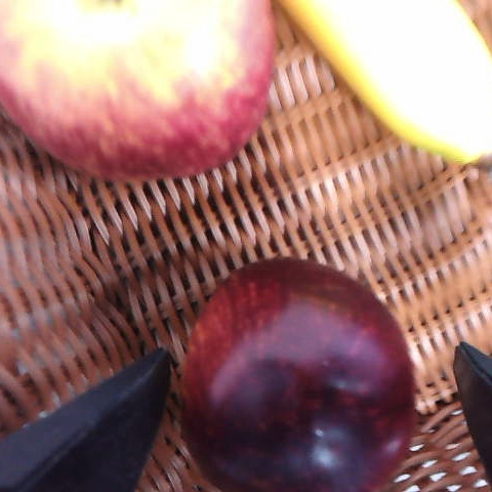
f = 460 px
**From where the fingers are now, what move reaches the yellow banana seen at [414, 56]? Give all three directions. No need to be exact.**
Right 1in; up 3in; forward 1in

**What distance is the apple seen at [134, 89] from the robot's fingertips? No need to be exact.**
3in

